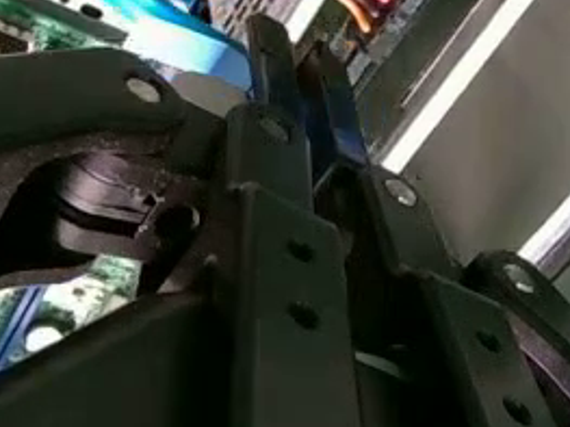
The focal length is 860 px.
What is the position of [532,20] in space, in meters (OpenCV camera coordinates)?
(0.080, -0.063, 0.281)

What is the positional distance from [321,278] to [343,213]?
0.038 m

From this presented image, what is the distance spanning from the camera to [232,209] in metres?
0.099

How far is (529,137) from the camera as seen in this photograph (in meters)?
0.266

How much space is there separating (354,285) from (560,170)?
0.488 feet

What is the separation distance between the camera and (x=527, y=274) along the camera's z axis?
0.128 meters

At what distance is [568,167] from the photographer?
0.244 m

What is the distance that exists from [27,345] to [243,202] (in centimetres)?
35.0

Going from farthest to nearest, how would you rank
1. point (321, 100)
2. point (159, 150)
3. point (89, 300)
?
point (89, 300), point (321, 100), point (159, 150)

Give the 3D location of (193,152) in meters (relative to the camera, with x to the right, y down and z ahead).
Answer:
(-0.013, -0.008, 0.117)

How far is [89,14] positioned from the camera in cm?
32.6

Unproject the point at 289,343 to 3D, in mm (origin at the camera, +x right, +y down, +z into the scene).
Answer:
(0, 12, 81)

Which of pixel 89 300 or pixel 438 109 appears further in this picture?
pixel 89 300

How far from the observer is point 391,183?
135 mm

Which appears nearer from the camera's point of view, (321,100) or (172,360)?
(172,360)

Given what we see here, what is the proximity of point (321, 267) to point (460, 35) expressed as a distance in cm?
12.1

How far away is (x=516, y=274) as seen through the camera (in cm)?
12.6

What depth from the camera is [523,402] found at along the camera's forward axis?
0.301ft

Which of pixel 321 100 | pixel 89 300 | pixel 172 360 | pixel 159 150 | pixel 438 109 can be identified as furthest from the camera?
pixel 89 300

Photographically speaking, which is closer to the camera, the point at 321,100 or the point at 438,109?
the point at 321,100

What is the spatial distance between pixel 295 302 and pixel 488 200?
197mm

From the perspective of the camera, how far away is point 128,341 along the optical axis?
0.082 meters

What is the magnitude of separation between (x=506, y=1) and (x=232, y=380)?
141mm
